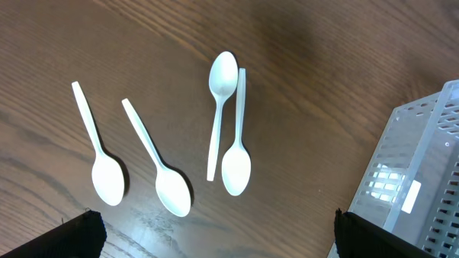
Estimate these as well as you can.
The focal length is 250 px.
* **the white perforated plastic basket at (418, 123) distance (gripper tips) (inches):** 12
* **the slim white plastic spoon at (235, 160) left/right from fingers (inches):** 1 right
